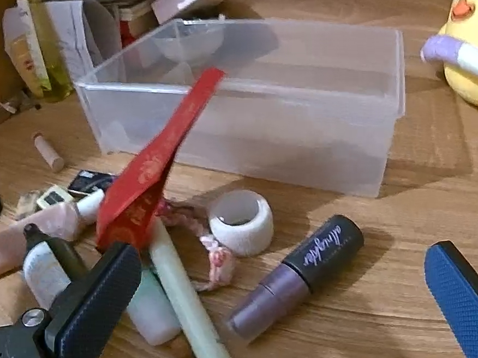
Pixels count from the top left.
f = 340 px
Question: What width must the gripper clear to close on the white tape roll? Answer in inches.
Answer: Just about 1.5 in.

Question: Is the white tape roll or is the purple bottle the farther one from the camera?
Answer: That's the white tape roll.

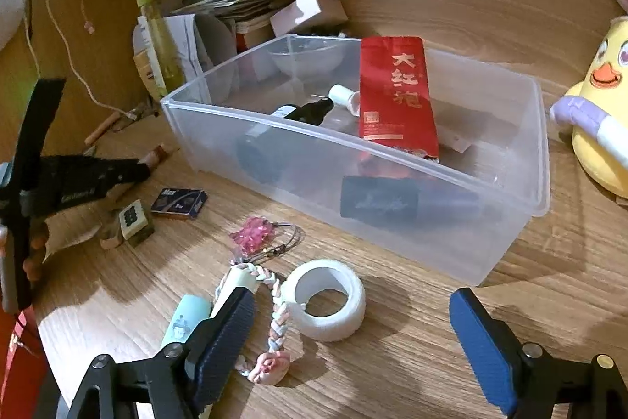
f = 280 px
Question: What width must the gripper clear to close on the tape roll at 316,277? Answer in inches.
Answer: Just about 1.4 in.

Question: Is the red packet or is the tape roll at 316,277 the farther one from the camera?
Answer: That's the red packet.

